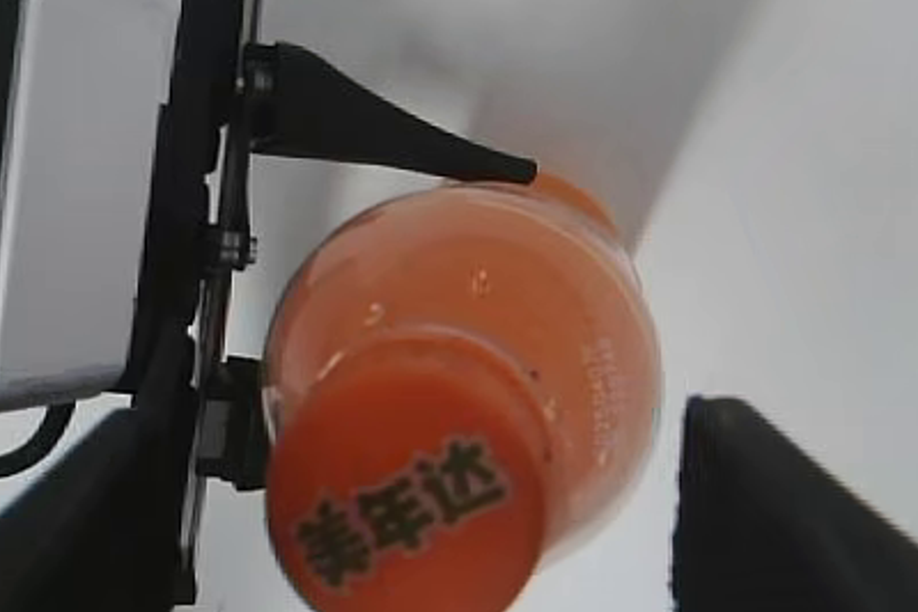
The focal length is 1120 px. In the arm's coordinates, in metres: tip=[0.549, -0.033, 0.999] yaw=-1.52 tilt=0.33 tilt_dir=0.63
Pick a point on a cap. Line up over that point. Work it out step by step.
Cap: pixel (407, 519)
Spot straight below the gripper: (426, 492)
Offset right in the image ≈ -0.001 m
Offset up in the image ≈ 0.001 m
Image right, in the arm's axes = (cos(yaw), sin(yaw)) = (cos(-1.52), sin(-1.52)) = (0.051, -0.999)
Image up, in the arm's axes = (-sin(yaw), cos(yaw)) = (0.999, 0.051)
Move = offset right * image right + offset up * image up = -0.001 * (0.051, -0.999) + 0.001 * (0.999, 0.051) = (0.001, 0.001) m
Target = tip + move = (0.549, -0.033) + (0.001, 0.001) = (0.550, -0.032) m
Distance to move = sqrt(0.001^2 + 0.001^2) = 0.001 m
Lined up already (within 0.02 m)? 0.001 < 0.02, so yes
